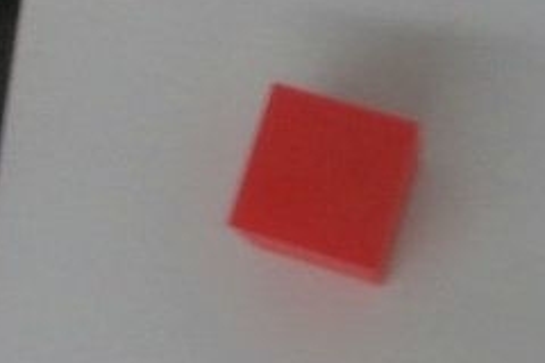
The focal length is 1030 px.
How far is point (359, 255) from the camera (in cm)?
31.7
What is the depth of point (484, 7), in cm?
37.8
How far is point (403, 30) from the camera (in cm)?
38.1
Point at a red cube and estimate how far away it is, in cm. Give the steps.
Pixel: (337, 150)
Opposite edges: (305, 258), (351, 104)
Apparent size = √((351 − 305)² + (258 − 104)²) = 161 px
Physical size ≈ 5.1 cm
Distance = focal length × physical size ÷ apparent size = 1030 × 5.1 ÷ 161 = 32.6 cm
